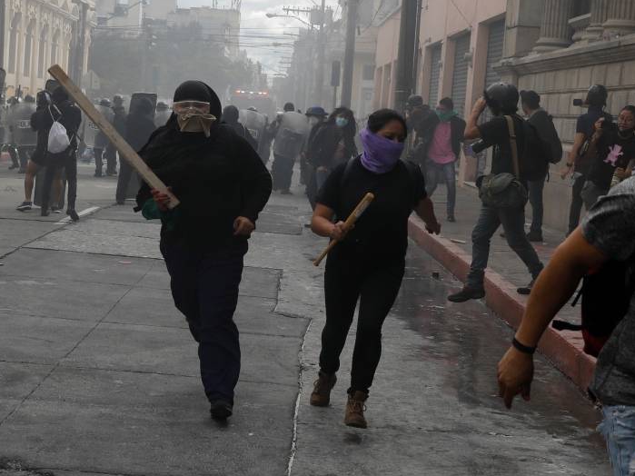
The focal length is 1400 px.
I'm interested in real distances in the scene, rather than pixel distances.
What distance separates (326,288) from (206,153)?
0.93m

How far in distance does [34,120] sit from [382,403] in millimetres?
10678

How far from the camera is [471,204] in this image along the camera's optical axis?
2427cm

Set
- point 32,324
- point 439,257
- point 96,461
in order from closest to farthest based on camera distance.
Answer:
point 96,461, point 32,324, point 439,257

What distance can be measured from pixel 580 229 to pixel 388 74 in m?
48.7

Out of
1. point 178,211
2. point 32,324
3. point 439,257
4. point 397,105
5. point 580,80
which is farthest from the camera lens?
point 397,105

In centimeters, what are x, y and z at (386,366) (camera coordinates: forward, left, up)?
(885, -44, -81)

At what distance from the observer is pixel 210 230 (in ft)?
23.5

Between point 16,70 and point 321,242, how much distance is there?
1175 inches

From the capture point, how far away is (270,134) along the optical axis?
2760cm

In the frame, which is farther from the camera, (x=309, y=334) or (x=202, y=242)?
(x=309, y=334)

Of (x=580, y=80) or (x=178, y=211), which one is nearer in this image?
(x=178, y=211)

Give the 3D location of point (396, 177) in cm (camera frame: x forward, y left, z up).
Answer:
(719, -40, 31)

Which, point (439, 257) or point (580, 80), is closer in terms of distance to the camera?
point (439, 257)

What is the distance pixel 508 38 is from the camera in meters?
25.0

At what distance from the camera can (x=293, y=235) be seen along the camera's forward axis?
18.0m

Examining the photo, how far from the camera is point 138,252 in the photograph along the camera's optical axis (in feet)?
47.6

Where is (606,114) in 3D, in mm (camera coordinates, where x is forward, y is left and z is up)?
(13533, -2757, 1170)

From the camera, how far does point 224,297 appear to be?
280 inches

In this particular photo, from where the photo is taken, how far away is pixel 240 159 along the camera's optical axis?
729 centimetres

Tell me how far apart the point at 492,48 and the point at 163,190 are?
23089mm

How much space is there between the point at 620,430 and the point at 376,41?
187 feet

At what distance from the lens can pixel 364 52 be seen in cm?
7540
